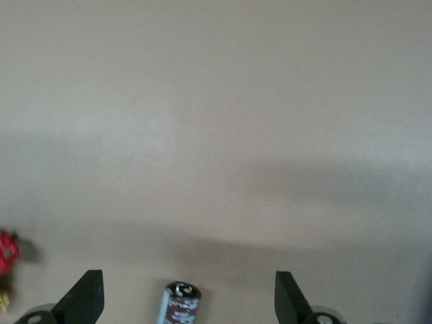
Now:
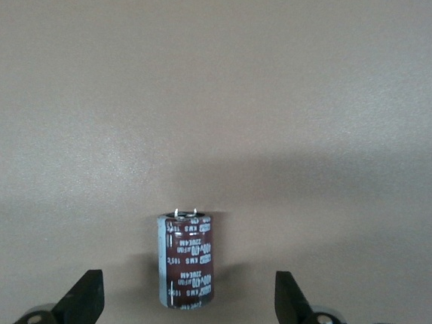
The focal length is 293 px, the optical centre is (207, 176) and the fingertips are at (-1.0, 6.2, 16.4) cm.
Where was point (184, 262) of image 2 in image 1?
out of view
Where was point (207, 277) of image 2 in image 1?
out of view
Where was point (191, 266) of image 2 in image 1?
out of view
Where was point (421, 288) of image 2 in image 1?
out of view
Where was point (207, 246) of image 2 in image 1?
[192, 317]
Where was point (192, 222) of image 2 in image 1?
[185, 302]
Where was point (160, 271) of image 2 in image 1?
[158, 323]
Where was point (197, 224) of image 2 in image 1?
[188, 304]
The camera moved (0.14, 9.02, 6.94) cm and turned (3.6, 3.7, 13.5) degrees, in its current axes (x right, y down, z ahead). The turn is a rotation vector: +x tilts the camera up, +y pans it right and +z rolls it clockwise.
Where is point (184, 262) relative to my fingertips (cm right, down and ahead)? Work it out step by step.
Match in image 1: out of view, so can't triangulate
Depth ≈ 14.6 cm
Right of the camera = (x - centre x) * depth / focal length = (184 - 207) * 14.6 / 293 = -1.1 cm
Down from the camera = (y - centre y) * depth / focal length = (262 - 176) * 14.6 / 293 = 4.3 cm
From the fingertips = (right, down, depth) - fingertips = (-1.1, 4.3, 14.6) - (-1.0, 6.2, 16.4) = (-0.1, -1.9, -1.8) cm
Is that point where the fingertips would close? no
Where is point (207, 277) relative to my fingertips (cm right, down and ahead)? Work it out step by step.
Match in image 1: out of view, so can't triangulate
Depth ≈ 15.1 cm
Right of the camera = (x - centre x) * depth / focal length = (207 - 207) * 15.1 / 293 = 0.0 cm
Down from the camera = (y - centre y) * depth / focal length = (277 - 176) * 15.1 / 293 = 5.2 cm
From the fingertips = (right, down, depth) - fingertips = (0.0, 5.2, 15.1) - (-1.0, 6.2, 16.4) = (1.0, -1.0, -1.3) cm
Is that point where the fingertips would close? maybe
